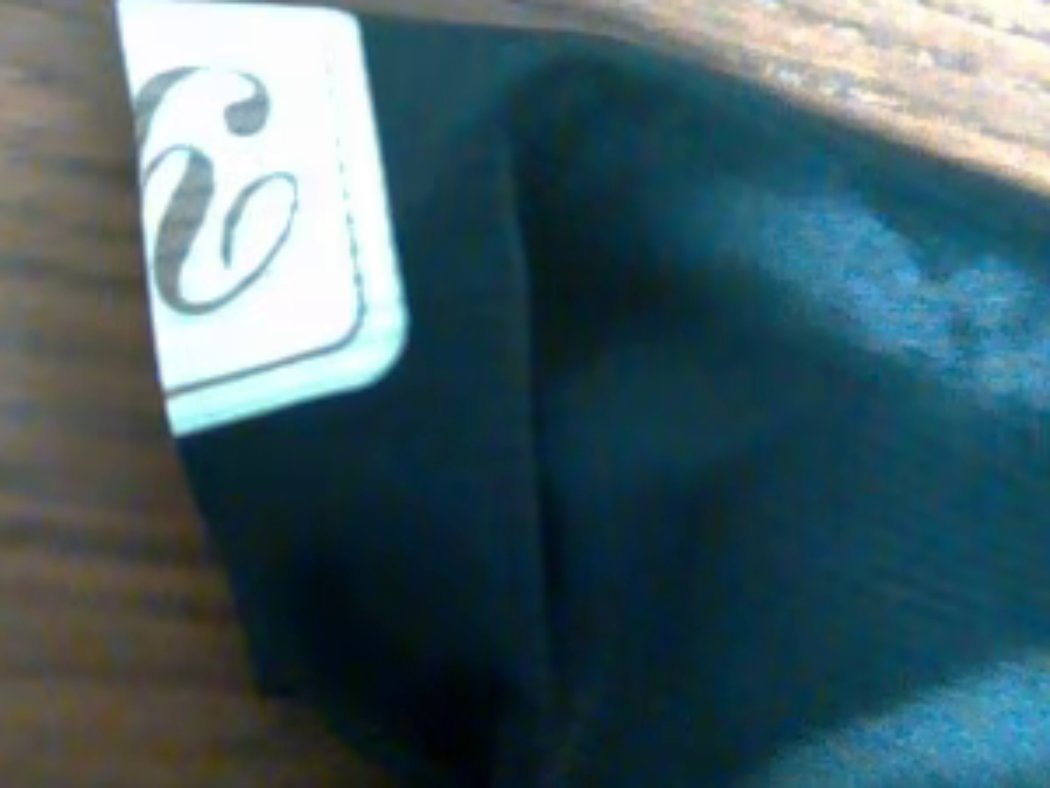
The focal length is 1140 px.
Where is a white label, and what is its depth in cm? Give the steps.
Pixel: (274, 288)
Opposite edges: (234, 3), (291, 405)
Apparent span = √((291 - 234)² + (405 - 3)²) = 406 px
True span ≈ 3.5 cm
Distance from the camera = focal length · true span / apparent span = 1140 · 3.5 / 406 = 9.8 cm
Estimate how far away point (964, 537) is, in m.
0.118
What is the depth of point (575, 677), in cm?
10.4
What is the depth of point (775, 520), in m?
0.111
